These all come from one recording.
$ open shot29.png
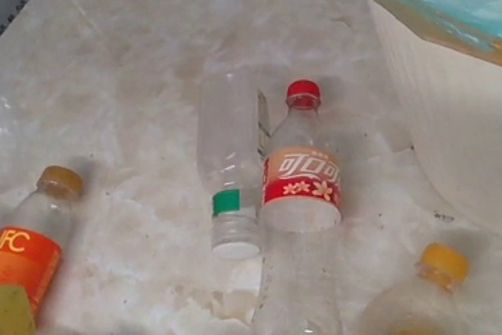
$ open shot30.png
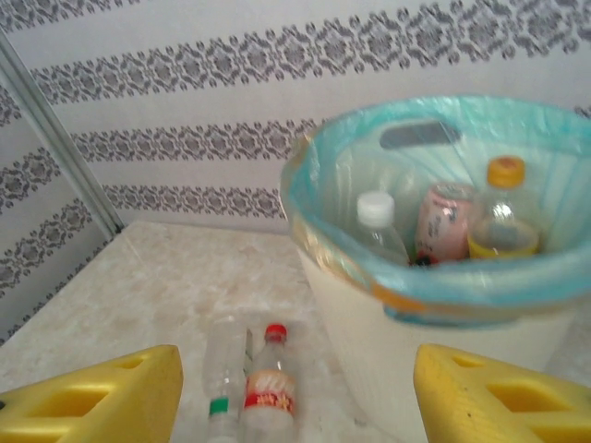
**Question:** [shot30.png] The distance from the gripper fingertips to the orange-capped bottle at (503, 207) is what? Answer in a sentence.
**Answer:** Measured at the fingertips, my distance to the orange-capped bottle at (503, 207) is 33.9 centimeters.

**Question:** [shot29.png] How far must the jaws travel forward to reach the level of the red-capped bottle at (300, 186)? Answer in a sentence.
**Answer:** Moving straight along its axis, the tool tip reaches the level of the red-capped bottle at (300, 186) after 26.2 centimeters.

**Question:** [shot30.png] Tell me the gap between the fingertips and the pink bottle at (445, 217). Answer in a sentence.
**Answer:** From the end effector fingertips to the pink bottle at (445, 217) it is 34.2 centimeters.

